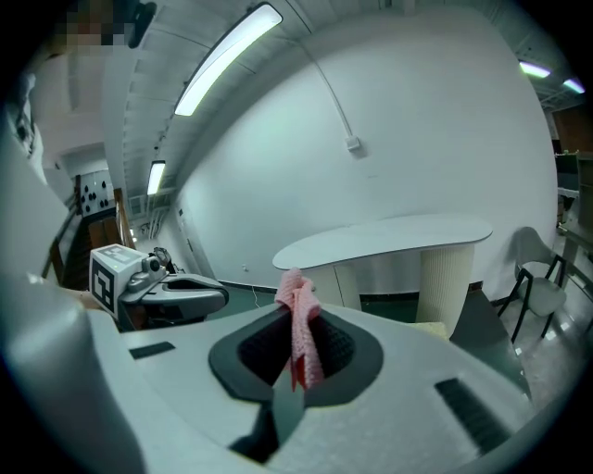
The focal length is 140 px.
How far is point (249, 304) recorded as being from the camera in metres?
1.772

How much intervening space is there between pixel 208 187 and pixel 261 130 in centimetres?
126.4

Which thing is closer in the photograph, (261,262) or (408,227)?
(408,227)

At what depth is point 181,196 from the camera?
2.565m

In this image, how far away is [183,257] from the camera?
3816mm

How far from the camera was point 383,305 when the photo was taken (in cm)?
106.6

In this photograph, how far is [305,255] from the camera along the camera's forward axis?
77.7 cm

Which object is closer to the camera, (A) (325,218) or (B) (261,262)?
(A) (325,218)

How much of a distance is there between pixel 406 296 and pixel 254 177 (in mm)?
1869

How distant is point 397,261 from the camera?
0.963 metres

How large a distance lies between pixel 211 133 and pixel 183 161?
47.51 inches

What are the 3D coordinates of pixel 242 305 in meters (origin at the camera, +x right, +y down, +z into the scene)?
(-0.800, 1.048, 1.769)

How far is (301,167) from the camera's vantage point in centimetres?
111.4

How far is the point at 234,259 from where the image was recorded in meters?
2.069

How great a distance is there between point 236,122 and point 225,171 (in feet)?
2.019

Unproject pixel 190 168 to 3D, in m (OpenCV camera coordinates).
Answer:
(-1.981, -1.181, 2.042)

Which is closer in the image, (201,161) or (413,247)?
(413,247)
